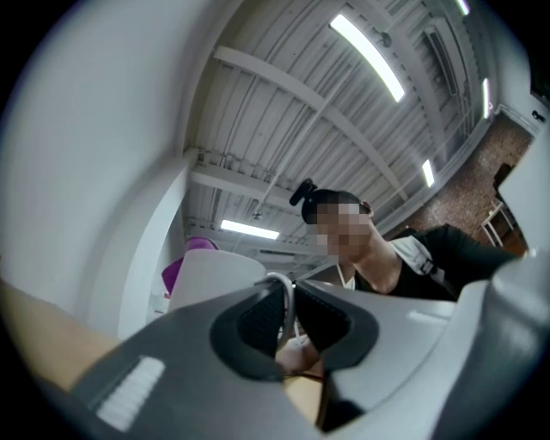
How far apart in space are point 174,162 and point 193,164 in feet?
1.227

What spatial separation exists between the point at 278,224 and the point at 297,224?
50.4cm

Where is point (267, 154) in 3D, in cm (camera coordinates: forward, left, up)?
(179.7, 20.0, 95.3)

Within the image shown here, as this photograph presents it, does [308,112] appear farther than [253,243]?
No

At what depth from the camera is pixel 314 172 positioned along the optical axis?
214.2 centimetres

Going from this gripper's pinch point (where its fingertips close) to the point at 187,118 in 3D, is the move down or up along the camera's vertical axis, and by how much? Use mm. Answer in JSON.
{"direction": "up", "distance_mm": 1080}

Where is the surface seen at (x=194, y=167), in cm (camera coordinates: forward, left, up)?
(153.6, 120.1, 71.5)

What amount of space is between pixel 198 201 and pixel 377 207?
415.2 centimetres

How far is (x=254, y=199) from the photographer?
95.91 inches

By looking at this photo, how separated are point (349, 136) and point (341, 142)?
29.9cm

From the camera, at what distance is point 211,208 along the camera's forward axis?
2424 millimetres

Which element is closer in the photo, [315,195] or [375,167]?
[315,195]

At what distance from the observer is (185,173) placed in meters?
1.272

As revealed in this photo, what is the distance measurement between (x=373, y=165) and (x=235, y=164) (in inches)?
99.78

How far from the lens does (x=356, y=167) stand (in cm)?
213.6

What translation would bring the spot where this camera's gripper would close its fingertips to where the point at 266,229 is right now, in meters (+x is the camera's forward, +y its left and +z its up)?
(2.184, 0.264, -0.150)

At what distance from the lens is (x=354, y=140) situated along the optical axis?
59.90 inches

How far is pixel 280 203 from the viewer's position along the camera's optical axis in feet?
7.207

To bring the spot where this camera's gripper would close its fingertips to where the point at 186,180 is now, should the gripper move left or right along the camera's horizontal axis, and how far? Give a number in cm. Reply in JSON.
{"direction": "left", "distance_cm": 121.4}

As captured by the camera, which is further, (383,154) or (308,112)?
(383,154)

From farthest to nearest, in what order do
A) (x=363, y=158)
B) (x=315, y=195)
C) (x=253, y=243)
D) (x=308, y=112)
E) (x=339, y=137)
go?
(x=253, y=243)
(x=363, y=158)
(x=339, y=137)
(x=308, y=112)
(x=315, y=195)

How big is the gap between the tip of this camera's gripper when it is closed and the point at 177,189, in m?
1.603

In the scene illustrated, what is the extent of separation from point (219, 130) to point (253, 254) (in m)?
3.392

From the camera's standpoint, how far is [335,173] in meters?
2.204

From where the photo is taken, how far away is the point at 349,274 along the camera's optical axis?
12.120 ft

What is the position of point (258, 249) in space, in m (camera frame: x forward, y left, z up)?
(3.646, 0.661, -0.900)

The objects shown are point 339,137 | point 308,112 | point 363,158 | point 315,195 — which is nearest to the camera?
point 315,195
